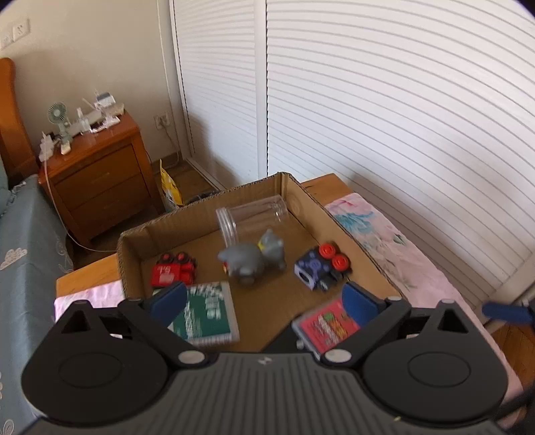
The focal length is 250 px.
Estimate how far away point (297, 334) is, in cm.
24.0
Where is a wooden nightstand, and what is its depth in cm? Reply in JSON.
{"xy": [101, 183], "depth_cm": 86.1}
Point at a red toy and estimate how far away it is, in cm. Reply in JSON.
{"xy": [170, 269], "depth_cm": 27.9}
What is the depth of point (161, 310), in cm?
10.2
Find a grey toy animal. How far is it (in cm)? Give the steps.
Position in the image: (246, 262)
Endpoints: (225, 272), (283, 245)
Size in the image = sqrt((283 - 225)**2 + (272 - 245)**2) = 64 px
True size ~ 7.2 cm
Distance from the camera = focal length * true size / size in the image = 250 * 7.2 / 64 = 28.1 cm
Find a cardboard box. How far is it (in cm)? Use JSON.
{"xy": [266, 306], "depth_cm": 27.7}
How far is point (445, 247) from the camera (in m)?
0.417
